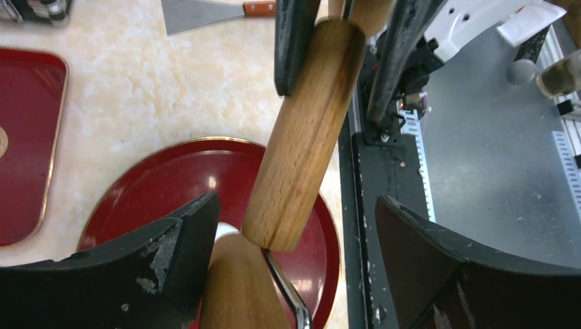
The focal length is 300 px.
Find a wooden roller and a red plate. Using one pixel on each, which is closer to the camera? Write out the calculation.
Wooden roller: pixel (313, 110), depth ≈ 10.2 cm
Red plate: pixel (33, 71), depth ≈ 37.2 cm
Depths: 10.2 < 37.2
Closer to the camera: wooden roller
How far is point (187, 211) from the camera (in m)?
0.114
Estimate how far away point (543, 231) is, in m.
0.532
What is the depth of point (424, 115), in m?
0.540
